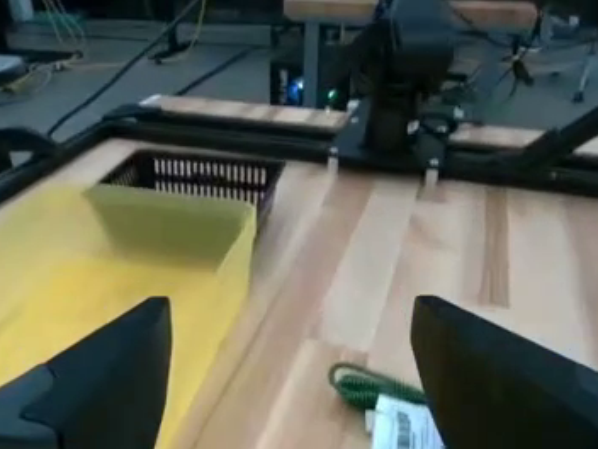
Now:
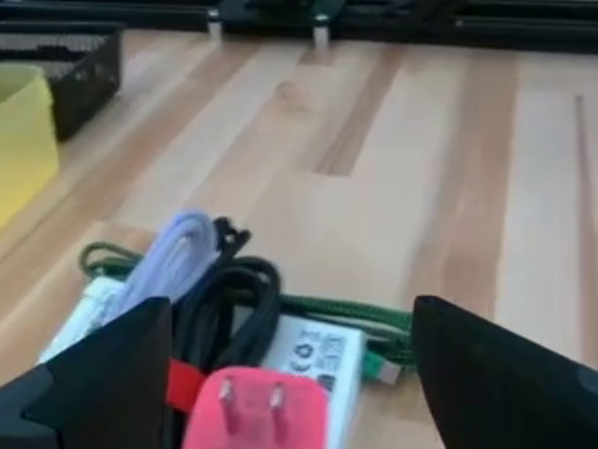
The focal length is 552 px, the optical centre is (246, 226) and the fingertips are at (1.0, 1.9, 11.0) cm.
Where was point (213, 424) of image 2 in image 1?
out of view
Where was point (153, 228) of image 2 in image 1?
[361, 347]
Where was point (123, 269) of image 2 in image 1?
[375, 387]
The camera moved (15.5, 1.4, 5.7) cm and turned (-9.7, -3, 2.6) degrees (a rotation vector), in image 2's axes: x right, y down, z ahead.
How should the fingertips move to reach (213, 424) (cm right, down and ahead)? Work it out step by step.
In image 1: out of view, so can't triangulate
Depth ≈ 13.9 cm
Right of the camera = (x - centre x) · depth / focal length = (213 - 246) · 13.9 / 552 = -0.8 cm
Down from the camera = (y - centre y) · depth / focal length = (424 - 226) · 13.9 / 552 = 5.0 cm
From the fingertips = (right, down, depth) - fingertips = (-0.8, 5.0, 13.9) - (1.0, 1.9, 11.0) = (-1.8, 3.1, 2.9) cm
Between the fingers? no
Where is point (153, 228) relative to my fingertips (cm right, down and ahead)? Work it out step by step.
In image 1: (361, 347)
Lens distortion: small
With the camera's turn undone = (361, 347) rotated by (9.7, 3, -2.6) degrees = (392, 247)
Disparity in x = 392 - 153 = 239 px
Pixels from centre = 392 - 246 = 146 px
Depth = (focal length · move right - pixels from centre · move ahead) / disparity = (552 · 15.5 - 146 · 5.7) / 239 = (8556 - 832.2) / 239 = 7723.8 / 239 = 32.3 cm
Right of the camera = (x - centre x) · depth / focal length = (153 - 246) · 32.3 / 552 = -5.4 cm
Down from the camera = (y - centre y) · depth / focal length = (228 - 226) · 32.3 / 552 = 0.1 cm
From the fingertips = (right, down, depth) - fingertips = (-5.4, 0.1, 32.3) - (1.0, 1.9, 11.0) = (-6.4, -1.8, 21.3) cm
Between the fingers? no
